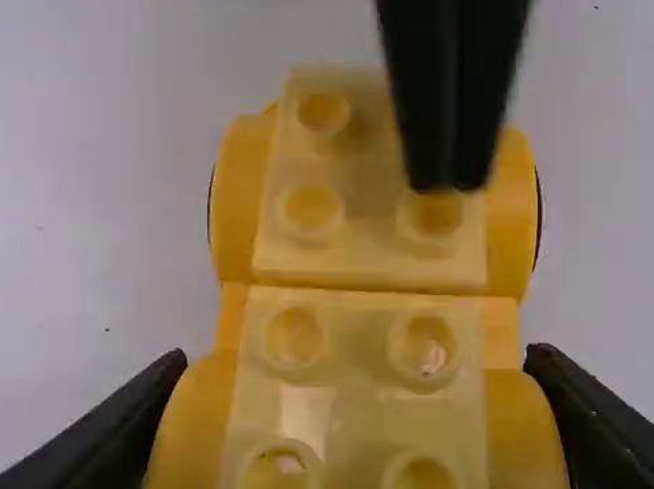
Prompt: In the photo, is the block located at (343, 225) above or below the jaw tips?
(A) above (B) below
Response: (A) above

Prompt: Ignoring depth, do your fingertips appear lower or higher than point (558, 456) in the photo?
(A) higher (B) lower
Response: (A) higher

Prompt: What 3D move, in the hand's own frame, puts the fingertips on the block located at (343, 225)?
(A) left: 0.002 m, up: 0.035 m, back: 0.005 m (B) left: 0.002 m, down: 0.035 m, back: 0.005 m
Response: (A) left: 0.002 m, up: 0.035 m, back: 0.005 m

